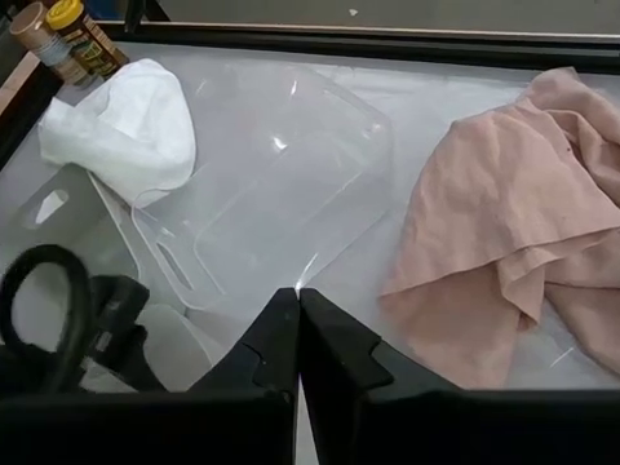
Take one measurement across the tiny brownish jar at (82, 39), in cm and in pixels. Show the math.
Real span ≈ 4.6 cm
Opposite edges: (72, 48), (99, 27)
Span in the image = √((99 - 72)² + (48 - 27)²) = 34 px
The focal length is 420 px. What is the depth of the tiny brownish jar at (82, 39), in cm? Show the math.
Distance from the camera = focal length × real span / span in the image = 420 × 4.6 / 34 = 56.8 cm
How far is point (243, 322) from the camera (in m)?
0.361
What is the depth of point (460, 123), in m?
0.297
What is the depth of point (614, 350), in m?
0.237
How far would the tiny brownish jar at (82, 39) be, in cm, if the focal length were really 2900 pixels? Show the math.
Distance from the camera = focal length × real span / span in the image = 2900 × 4.6 / 34 = 392.4 cm
